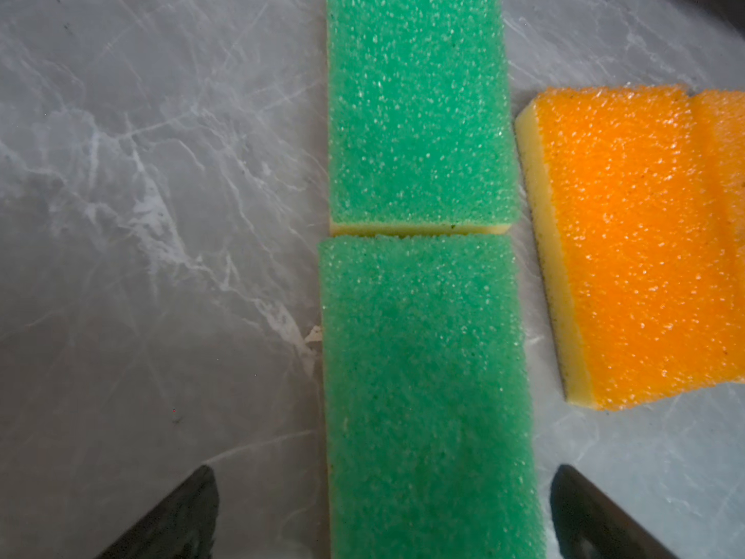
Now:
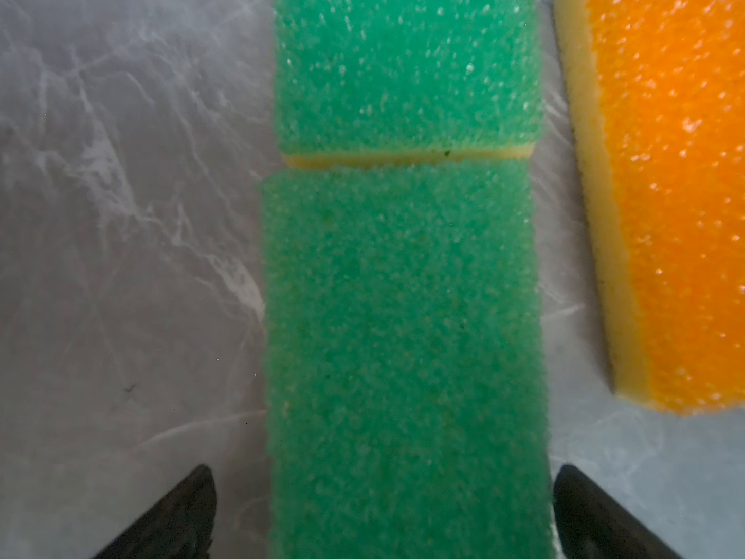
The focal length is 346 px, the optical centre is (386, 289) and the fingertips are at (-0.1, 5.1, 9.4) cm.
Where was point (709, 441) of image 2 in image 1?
[626, 431]
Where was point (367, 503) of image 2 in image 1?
[408, 495]
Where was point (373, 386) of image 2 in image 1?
[410, 402]
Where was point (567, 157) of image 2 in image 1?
[528, 229]
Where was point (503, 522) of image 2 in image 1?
[506, 498]
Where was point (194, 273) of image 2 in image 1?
[240, 314]
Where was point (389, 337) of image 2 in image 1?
[421, 364]
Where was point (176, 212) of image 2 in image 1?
[224, 262]
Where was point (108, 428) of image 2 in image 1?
[155, 458]
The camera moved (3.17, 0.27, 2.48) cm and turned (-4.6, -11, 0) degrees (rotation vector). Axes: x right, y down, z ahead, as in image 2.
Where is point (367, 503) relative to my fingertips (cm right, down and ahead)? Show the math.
Same point in image 1: (408, 495)
Lens distortion: small
With the camera's turn undone = (408, 495) rotated by (4.6, 11, 0) degrees = (474, 465)
Parallax in x = 474 - 367 = 107 px
Pixels from centre = 474 - 386 = 88 px
Depth = (focal length * move right - pixels from centre * move ahead) / parallax = (346 * 3.17 - 88 * 2.48) / 107 = (1096.82 - 218.24) / 107 = 878.58 / 107 = 8.2 cm
Right of the camera ~ -0.4 cm
Down from the camera ~ 4.8 cm
From the fingertips = (right, down, depth) - fingertips = (-0.4, 4.8, 8.2) - (-0.1, 5.1, 9.4) = (-0.3, -0.3, -1.2) cm
Between the fingers? yes
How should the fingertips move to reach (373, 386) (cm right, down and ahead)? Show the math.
Same point in image 1: (410, 402)
Lens distortion: small
With the camera's turn undone = (410, 402) rotated by (4.6, 11, 0) degrees = (477, 375)
Parallax in x = 477 - 373 = 104 px
Pixels from centre = 477 - 386 = 91 px
Depth = (focal length * move right - pixels from centre * move ahead) / parallax = (346 * 3.17 - 91 * 2.48) / 104 = (1096.82 - 225.68) / 104 = 871.14 / 104 = 8.4 cm
Right of the camera ~ -0.3 cm
Down from the camera ~ 2.2 cm
From the fingertips = (right, down, depth) - fingertips = (-0.3, 2.2, 8.4) - (-0.1, 5.1, 9.4) = (-0.2, -2.9, -1.0) cm
Between the fingers? no
